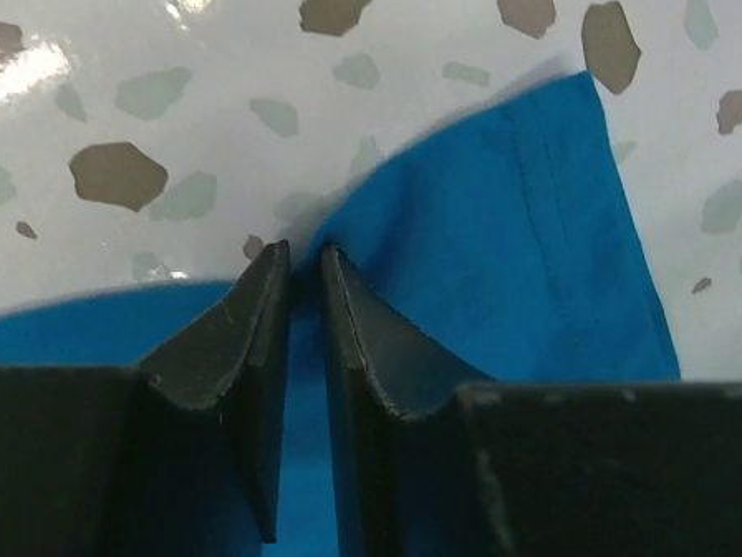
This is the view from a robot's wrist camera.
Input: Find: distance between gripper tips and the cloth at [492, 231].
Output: Approximately 44 mm.
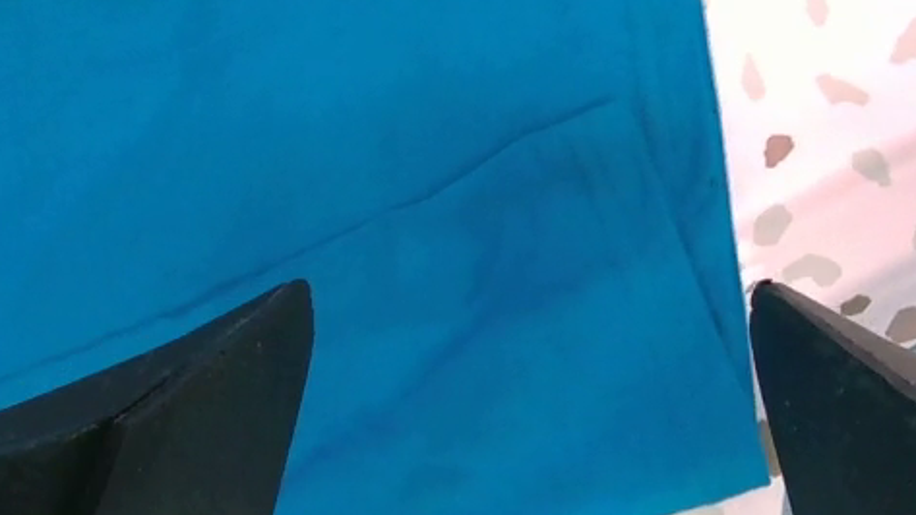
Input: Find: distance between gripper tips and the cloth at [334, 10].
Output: Approximately 110 mm.
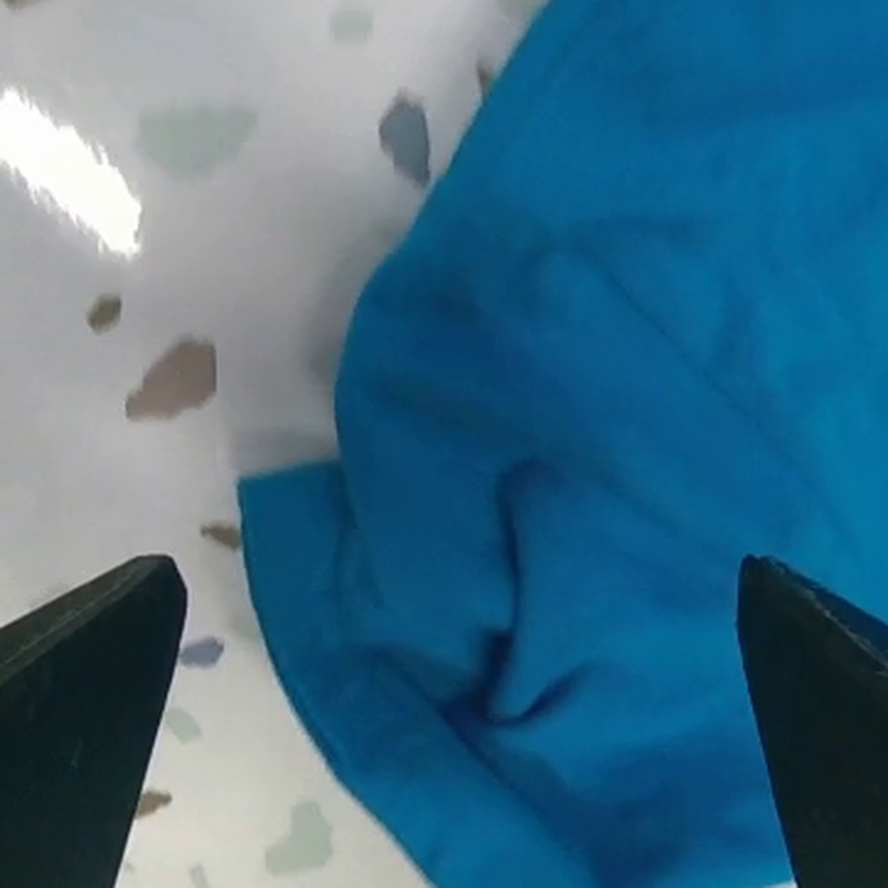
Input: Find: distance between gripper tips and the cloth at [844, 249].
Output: Approximately 105 mm.
